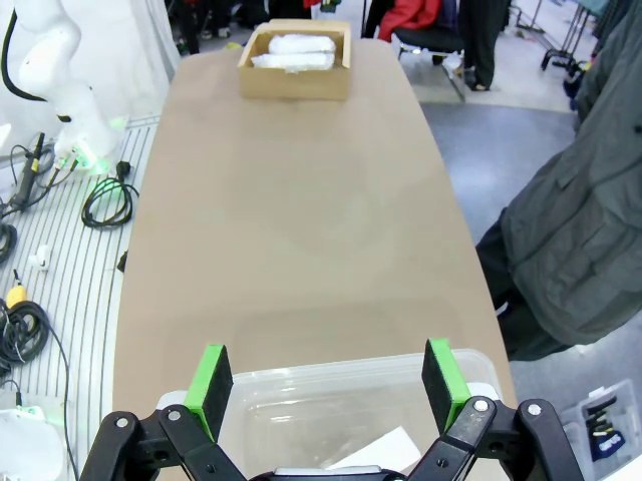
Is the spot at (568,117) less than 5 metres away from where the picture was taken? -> Yes.
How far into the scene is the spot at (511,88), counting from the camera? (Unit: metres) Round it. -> Roughly 2.4 metres.
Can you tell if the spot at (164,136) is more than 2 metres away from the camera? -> No.
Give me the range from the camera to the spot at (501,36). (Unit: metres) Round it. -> Roughly 2.9 metres.
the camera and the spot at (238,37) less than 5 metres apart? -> Yes.
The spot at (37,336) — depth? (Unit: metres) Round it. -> Roughly 0.6 metres.
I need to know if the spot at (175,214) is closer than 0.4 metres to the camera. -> No.
